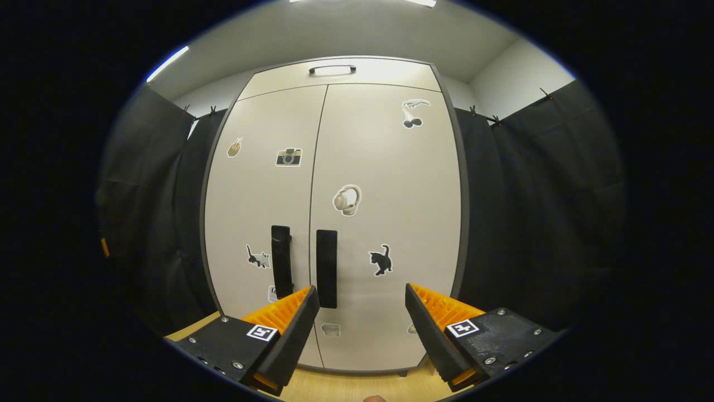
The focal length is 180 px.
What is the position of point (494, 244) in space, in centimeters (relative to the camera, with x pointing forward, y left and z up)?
(78.9, -78.8, -25.5)

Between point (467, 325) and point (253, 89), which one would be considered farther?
point (253, 89)

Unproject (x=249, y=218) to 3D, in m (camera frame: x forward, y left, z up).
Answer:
(0.293, 0.207, -0.027)

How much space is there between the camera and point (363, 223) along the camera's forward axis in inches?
11.22

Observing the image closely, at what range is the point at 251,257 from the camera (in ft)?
0.933

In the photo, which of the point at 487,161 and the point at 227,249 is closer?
the point at 227,249

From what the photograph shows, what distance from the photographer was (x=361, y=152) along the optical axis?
30.0 centimetres

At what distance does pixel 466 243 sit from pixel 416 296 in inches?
8.28

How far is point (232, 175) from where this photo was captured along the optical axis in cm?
30.8

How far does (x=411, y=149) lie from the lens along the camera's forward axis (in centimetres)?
29.7

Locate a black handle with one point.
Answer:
[332, 69]

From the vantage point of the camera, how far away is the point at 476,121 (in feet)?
3.109

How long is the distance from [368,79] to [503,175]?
3.308ft

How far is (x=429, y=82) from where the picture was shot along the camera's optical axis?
32.3 centimetres

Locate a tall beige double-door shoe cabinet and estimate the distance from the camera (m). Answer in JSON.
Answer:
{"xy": [385, 183], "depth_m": 0.291}

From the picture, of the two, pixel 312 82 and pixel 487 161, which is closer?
pixel 312 82

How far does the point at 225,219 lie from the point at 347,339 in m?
0.376

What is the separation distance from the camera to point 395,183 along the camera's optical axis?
291 millimetres

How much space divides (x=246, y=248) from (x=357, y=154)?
0.289 m
